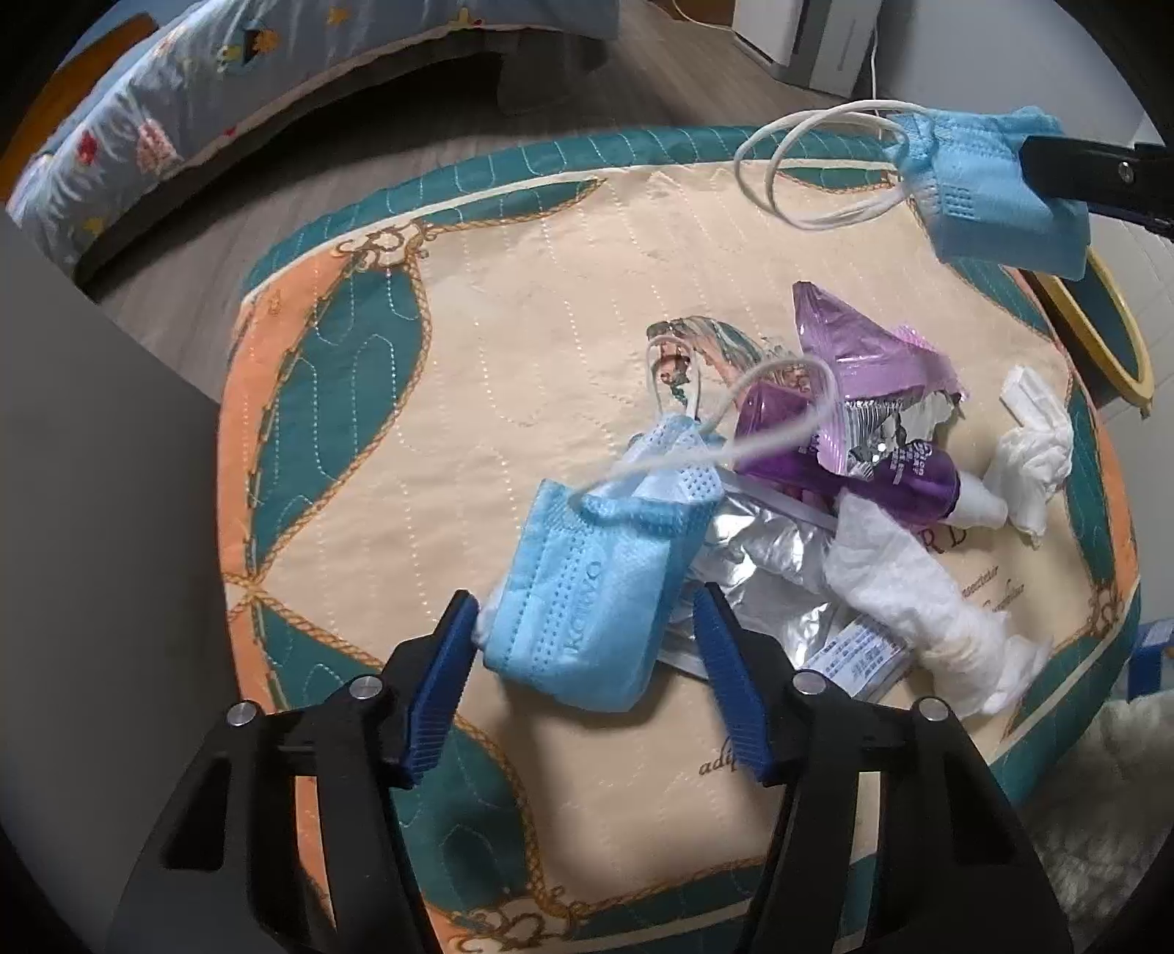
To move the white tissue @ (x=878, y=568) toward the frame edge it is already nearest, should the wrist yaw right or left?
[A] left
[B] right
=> A
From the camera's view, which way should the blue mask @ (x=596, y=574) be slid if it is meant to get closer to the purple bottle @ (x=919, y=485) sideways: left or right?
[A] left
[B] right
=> B
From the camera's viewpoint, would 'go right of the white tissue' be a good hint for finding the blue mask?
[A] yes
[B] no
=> B
